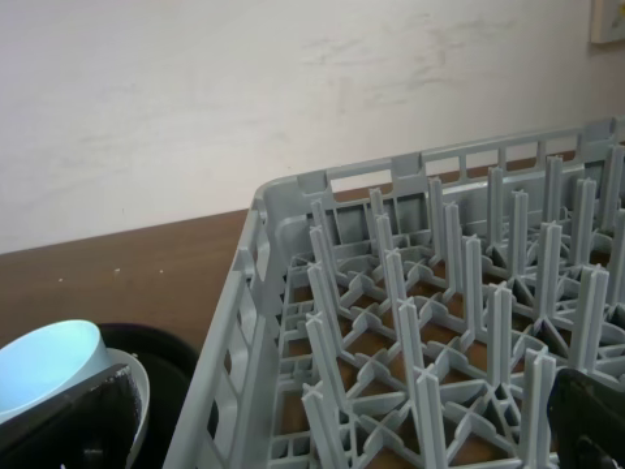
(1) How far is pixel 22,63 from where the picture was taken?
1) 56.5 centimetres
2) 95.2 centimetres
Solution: 1
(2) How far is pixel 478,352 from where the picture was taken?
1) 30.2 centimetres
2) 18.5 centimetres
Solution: 1
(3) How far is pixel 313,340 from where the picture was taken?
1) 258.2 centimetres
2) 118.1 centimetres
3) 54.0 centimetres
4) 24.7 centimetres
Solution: 4
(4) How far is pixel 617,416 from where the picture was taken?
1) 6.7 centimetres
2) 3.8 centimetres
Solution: 1
